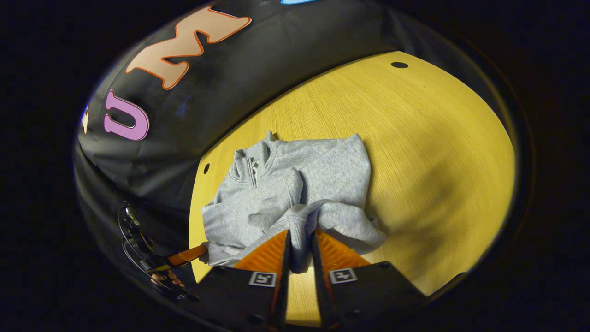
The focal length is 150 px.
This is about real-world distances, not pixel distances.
distance from pixel (243, 266) to pixel (176, 114) is roughly 20.7 inches
distance from pixel (219, 245) to pixel (389, 144) is roughly 17.9 inches
distance from pixel (181, 240) to pixel (343, 195) is roughly 48.3 inches
The range from the camera to pixel (243, 266) is 2.9 inches.
Measured from the camera, the closer of pixel (176, 114) and pixel (181, 240) is pixel (176, 114).
The distance from the camera to pixel (219, 245) is 11.9 inches.
The camera is separated from pixel (343, 195) by 7.6 inches.
The estimated depth of pixel (404, 204) from the camera is 6.3 inches.
